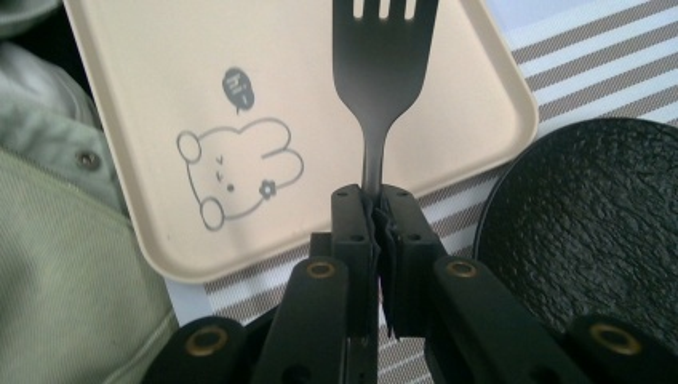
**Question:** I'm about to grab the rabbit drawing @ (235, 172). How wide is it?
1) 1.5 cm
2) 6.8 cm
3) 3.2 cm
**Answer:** 2

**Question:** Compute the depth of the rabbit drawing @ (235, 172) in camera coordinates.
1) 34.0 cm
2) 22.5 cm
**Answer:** 2

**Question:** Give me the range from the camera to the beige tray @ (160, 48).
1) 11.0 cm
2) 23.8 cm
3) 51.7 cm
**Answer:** 2

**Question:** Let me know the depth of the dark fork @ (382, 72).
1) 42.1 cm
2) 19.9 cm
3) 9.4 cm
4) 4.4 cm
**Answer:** 3

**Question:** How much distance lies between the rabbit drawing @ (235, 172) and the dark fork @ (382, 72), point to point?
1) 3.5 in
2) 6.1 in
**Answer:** 2

